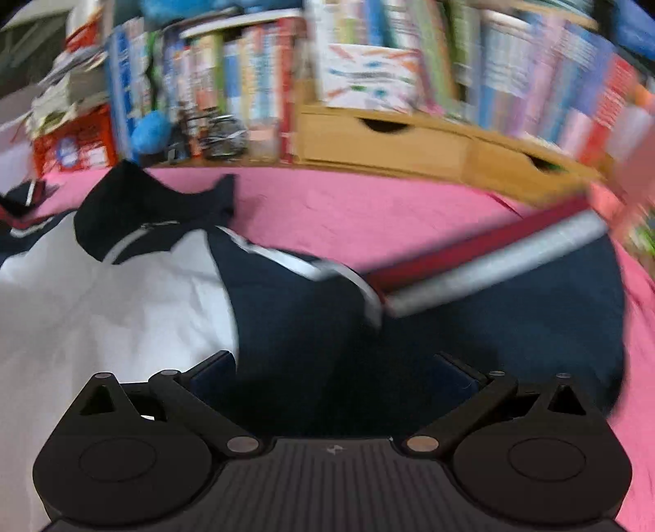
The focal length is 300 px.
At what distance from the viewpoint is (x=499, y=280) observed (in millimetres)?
184

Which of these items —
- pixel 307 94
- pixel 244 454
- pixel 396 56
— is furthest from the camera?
pixel 307 94

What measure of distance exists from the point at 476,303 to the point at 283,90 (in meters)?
0.367

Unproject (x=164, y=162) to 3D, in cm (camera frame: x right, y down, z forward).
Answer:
(-29.5, -20.9, 44.6)

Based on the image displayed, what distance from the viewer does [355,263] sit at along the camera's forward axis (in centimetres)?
24.8

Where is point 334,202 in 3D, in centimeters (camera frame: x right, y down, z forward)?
(0.0, -8.7, 32.7)

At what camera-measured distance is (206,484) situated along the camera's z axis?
0.042 meters

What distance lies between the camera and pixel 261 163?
0.433 m

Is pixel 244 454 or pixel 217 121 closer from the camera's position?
pixel 244 454

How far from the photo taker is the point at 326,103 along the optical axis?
1.178ft

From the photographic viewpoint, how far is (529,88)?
11.52 inches

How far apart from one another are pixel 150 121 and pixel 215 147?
0.125 m

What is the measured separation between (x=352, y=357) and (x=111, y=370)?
0.147 metres

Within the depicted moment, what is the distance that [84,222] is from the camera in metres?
0.223

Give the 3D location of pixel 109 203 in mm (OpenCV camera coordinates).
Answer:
(-223, -79, 238)

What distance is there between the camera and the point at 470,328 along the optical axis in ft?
0.598

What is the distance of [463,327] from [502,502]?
0.158 metres

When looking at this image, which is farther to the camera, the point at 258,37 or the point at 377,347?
the point at 258,37

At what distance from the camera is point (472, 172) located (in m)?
0.369

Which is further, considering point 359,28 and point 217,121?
point 217,121

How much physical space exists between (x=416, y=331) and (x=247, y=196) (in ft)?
0.811

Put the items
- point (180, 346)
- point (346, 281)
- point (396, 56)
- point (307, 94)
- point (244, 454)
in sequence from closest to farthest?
point (244, 454), point (180, 346), point (346, 281), point (396, 56), point (307, 94)

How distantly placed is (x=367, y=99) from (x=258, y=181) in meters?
0.178
